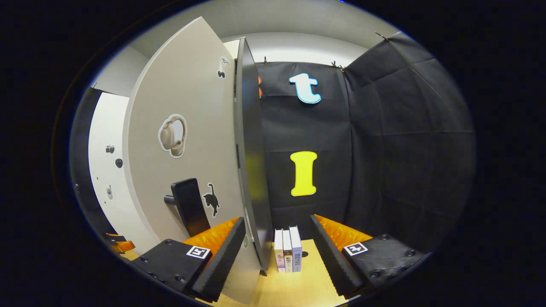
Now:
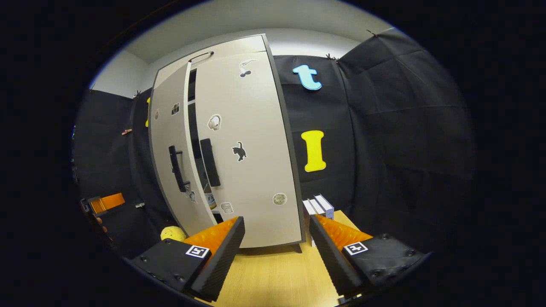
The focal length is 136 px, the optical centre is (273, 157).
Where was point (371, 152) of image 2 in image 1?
[369, 179]
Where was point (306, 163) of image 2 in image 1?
[293, 187]
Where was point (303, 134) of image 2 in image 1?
[292, 155]
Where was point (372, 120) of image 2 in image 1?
[375, 143]
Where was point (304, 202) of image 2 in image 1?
[277, 232]
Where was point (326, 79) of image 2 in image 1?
[328, 92]
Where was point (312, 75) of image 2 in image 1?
[311, 85]
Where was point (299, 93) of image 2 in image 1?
[294, 106]
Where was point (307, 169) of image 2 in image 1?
[293, 193]
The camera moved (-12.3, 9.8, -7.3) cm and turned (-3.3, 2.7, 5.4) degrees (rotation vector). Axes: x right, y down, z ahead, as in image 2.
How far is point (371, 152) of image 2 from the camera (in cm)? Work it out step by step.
Match in image 1: (369, 179)
Lens distortion: too large to triangulate
Depth ≈ 75.3 cm
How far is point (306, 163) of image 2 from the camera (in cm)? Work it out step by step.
Match in image 1: (293, 187)
Lens distortion: too large to triangulate
Depth ≈ 84.7 cm
